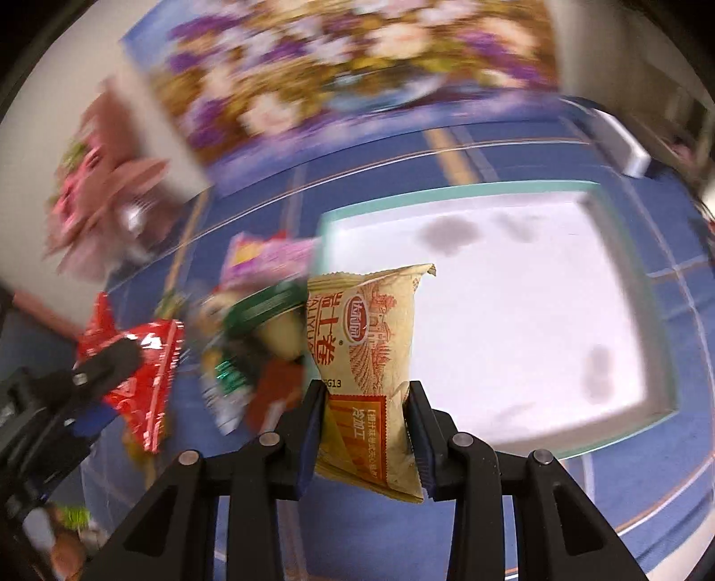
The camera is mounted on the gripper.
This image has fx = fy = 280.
Question: Determine whether the spot at pixel (494, 152) or the teal-rimmed white tray near (452, 190) is closer to the camera.
Answer: The teal-rimmed white tray near (452, 190).

Question: How much farther from the camera is the spot at pixel (234, 203) than the spot at pixel (333, 87)?
Answer: 11.6 cm.

Question: Depth of the spot at pixel (192, 387) from the viewer?
Answer: 26.6 cm.

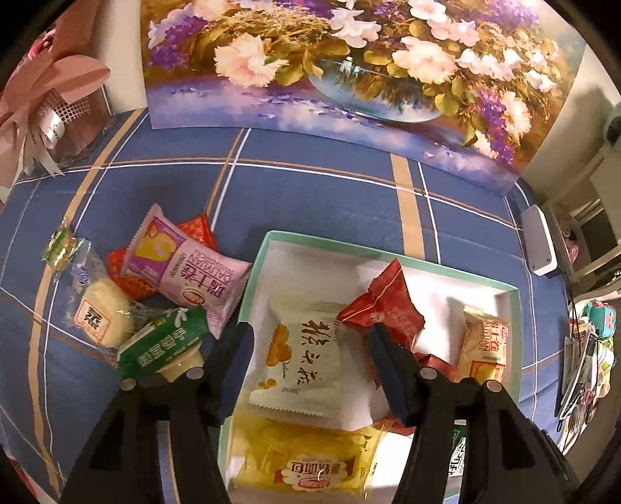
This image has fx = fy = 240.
Question: Determine whether the spot at pixel (317, 419) or the spot at pixel (459, 93) is closer to the camera.
Answer: The spot at pixel (317, 419).

Question: How much farther from the camera is the spot at pixel (279, 71) than the tray near (252, 287)?
Answer: 3.1 cm.

Question: Depth of the white packet near (301, 363) from the viewer?
Answer: 16.0 cm.

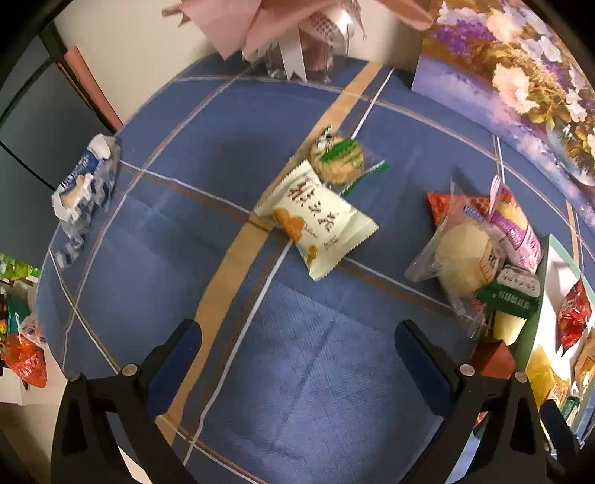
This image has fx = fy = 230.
Question: Determine whether the spot at pixel (156, 360) or the spot at pixel (425, 431) is closer to the camera.
Answer: The spot at pixel (156, 360).

Question: Depth of the white snack packet near (316, 223) from the viewer?
Answer: 17.5 cm.

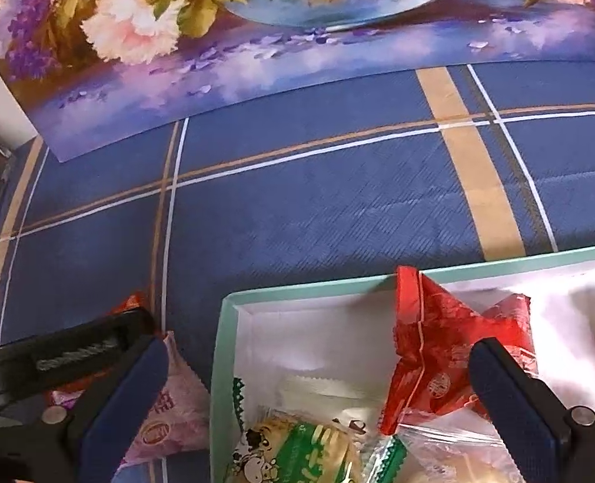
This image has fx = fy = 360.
Question: Determine whether the spot at pixel (491, 145) or the snack-filled green-rimmed tray near (224, 347) is closer to the camera.
Answer: The snack-filled green-rimmed tray near (224, 347).

Question: Depth of the spot at pixel (108, 413) from the viewer?
Answer: 6.8 cm.

